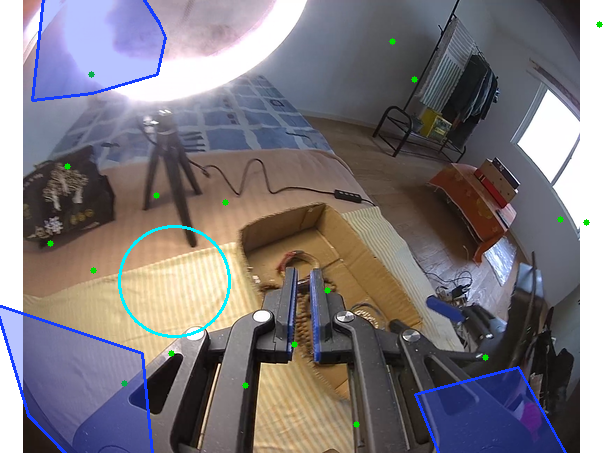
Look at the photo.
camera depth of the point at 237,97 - 78.1 cm
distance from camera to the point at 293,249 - 34.1 cm
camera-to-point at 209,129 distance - 54.7 cm
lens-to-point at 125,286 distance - 21.3 cm
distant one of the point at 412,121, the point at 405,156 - the point at 405,156
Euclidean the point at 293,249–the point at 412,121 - 164.6 cm
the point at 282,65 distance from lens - 123.9 cm
